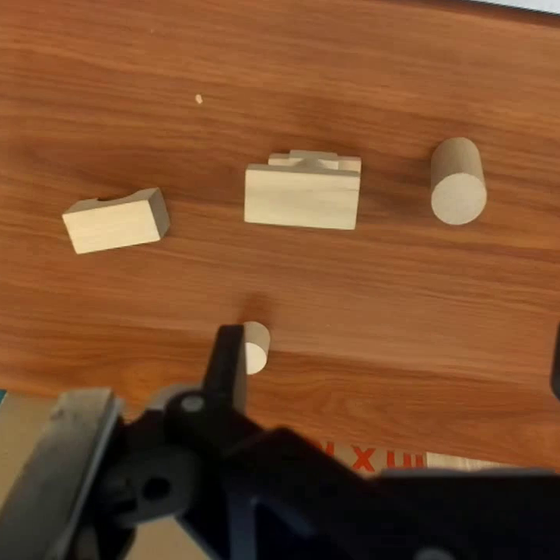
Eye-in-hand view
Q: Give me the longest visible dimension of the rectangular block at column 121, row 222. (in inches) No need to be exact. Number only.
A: 3
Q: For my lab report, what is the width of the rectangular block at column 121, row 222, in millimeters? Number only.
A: 32
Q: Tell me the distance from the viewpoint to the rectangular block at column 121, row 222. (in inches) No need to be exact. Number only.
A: 15
